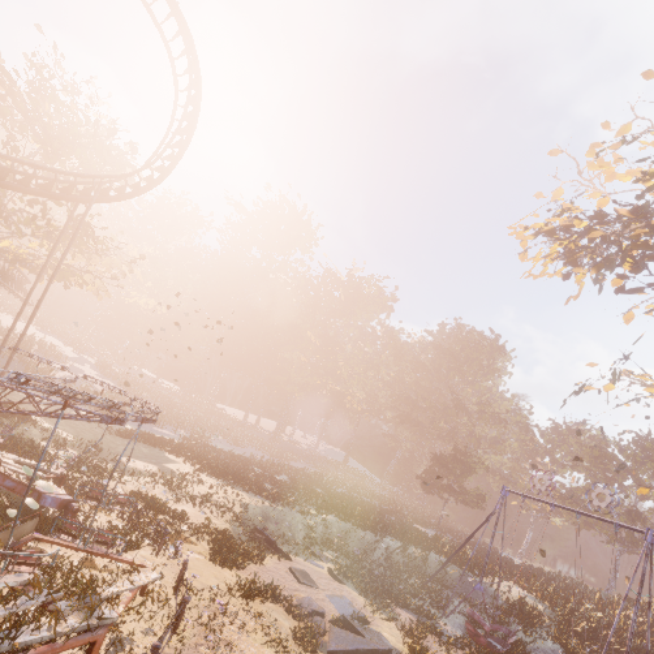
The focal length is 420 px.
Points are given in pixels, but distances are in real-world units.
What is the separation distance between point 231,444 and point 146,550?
40708mm

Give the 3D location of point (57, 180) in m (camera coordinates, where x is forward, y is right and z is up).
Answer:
(19.61, -13.02, 7.02)

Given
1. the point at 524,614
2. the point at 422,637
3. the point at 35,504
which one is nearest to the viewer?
the point at 35,504

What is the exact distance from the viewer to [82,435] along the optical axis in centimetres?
2148

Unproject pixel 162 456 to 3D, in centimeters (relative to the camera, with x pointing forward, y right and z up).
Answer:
(2417, -1010, -791)

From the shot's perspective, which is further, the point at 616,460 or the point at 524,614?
the point at 616,460

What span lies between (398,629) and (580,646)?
39.0 feet

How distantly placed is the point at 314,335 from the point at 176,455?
43.9 m

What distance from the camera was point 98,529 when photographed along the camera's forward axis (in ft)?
23.7

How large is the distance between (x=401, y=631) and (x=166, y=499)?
10.5 meters

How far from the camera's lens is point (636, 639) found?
73.8ft

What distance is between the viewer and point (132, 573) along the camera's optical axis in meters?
9.65

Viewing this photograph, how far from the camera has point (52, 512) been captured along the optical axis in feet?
34.4

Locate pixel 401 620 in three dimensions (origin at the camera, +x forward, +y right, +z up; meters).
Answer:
(15.10, 2.74, -10.98)

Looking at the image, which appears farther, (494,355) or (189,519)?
(494,355)

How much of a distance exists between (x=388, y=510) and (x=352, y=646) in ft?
112

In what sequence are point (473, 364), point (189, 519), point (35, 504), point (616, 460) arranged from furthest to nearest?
point (473, 364) > point (616, 460) > point (189, 519) > point (35, 504)

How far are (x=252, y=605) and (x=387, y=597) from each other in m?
7.92

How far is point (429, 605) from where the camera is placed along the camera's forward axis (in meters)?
18.6

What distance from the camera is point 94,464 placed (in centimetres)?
1781

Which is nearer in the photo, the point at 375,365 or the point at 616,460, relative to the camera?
the point at 616,460

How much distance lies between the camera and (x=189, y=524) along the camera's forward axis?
15279mm

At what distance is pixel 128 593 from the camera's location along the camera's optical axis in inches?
291
